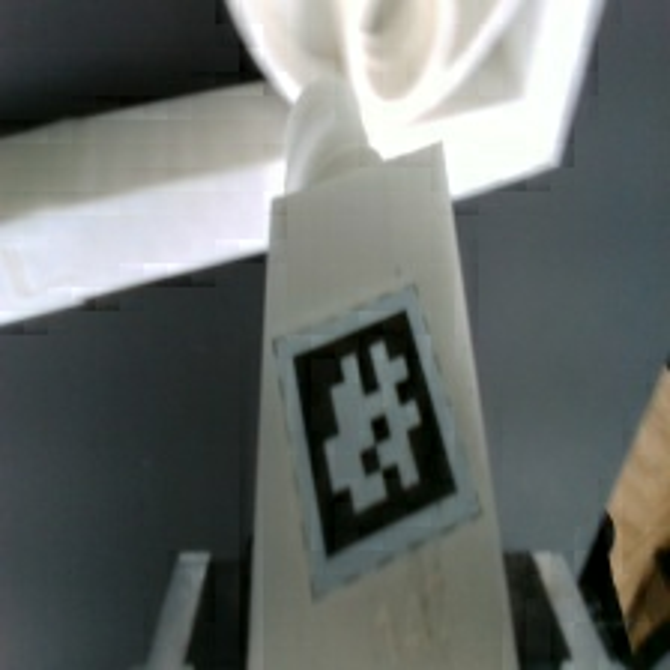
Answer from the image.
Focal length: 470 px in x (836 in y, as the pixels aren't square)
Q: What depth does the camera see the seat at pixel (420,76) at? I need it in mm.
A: 158 mm
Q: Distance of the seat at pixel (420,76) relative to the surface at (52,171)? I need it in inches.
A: 4.6 in
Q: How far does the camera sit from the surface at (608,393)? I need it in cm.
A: 30.1 cm
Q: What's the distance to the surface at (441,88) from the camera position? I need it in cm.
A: 16.2 cm
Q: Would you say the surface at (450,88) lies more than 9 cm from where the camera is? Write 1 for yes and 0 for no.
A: 1
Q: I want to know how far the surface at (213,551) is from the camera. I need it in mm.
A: 277 mm
